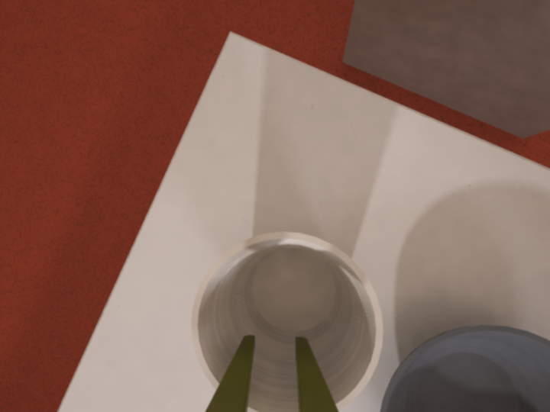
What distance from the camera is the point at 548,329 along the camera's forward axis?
220 mm

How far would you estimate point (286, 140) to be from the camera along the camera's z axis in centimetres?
23.7

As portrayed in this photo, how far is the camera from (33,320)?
122.5 cm

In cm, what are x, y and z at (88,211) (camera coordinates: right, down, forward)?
(-61.6, 1.9, 120.5)

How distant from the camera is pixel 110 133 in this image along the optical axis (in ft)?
3.929

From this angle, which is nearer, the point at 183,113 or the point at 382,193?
the point at 382,193

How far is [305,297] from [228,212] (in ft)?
0.244

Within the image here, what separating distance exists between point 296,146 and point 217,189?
0.195ft

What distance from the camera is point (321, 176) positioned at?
23.5cm

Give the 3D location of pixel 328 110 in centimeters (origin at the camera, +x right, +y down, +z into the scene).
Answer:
(3.4, -6.2, 23.4)

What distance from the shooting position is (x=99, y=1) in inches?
47.36

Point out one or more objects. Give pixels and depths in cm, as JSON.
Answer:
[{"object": "cup", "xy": [285, 312], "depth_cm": 23.3}]

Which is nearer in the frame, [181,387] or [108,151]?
[181,387]

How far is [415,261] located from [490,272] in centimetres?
4.5

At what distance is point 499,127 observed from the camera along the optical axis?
41.79 inches

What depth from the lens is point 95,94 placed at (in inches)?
47.39

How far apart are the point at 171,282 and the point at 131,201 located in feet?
3.374

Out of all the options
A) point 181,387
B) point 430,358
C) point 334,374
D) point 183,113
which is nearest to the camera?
point 334,374
